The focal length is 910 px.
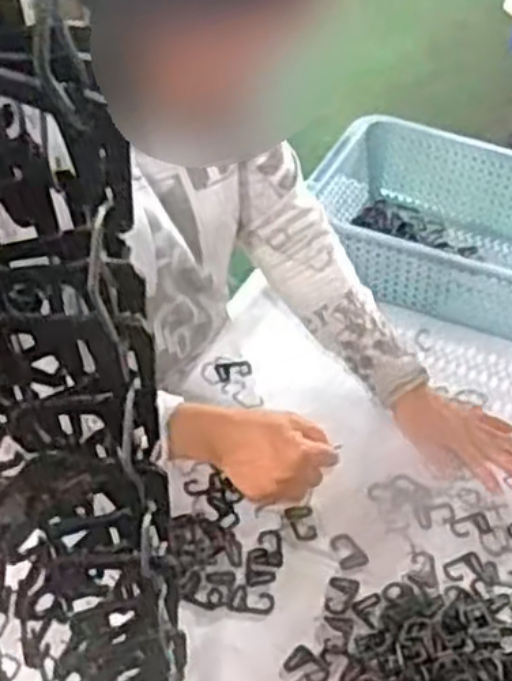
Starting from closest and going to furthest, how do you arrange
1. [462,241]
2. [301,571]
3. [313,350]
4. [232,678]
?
[232,678], [301,571], [313,350], [462,241]

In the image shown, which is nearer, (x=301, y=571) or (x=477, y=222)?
(x=301, y=571)

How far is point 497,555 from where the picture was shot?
901 millimetres

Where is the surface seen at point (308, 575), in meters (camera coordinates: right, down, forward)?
(0.051, 0.233, 0.887)

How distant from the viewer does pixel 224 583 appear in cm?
87.3

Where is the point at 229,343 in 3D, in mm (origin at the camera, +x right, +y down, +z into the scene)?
(-31, 6, 1137)

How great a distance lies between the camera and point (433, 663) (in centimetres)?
80.1

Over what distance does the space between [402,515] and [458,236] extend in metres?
0.532

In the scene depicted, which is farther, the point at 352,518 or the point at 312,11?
the point at 352,518

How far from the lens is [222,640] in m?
0.829

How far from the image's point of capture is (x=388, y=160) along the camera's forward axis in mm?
1355

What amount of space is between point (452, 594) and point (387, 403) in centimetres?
25.5

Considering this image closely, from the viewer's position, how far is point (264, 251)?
105.9 cm

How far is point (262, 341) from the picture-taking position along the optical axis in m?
1.148

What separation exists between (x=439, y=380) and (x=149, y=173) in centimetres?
43.3

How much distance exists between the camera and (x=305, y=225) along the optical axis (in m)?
1.048

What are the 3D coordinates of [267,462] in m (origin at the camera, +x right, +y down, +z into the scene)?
(0.011, 0.111, 0.826)

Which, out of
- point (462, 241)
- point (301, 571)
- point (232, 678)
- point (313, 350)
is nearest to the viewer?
point (232, 678)

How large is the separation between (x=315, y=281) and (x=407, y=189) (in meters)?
0.370

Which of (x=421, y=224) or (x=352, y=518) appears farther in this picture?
(x=421, y=224)

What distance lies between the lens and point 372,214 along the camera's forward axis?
4.411ft

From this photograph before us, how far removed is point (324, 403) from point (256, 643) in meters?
0.339

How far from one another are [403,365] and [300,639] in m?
0.333
